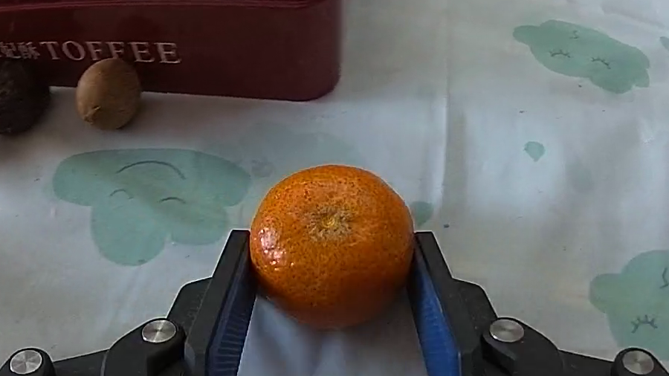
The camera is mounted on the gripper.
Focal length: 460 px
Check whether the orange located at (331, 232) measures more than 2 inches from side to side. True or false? false
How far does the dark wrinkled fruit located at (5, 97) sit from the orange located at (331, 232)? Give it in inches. Roughly 5.4 inches.
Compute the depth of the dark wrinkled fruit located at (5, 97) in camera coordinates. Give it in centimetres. Approximately 14.3 centimetres.
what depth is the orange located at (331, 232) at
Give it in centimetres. The depth is 10.0 centimetres.
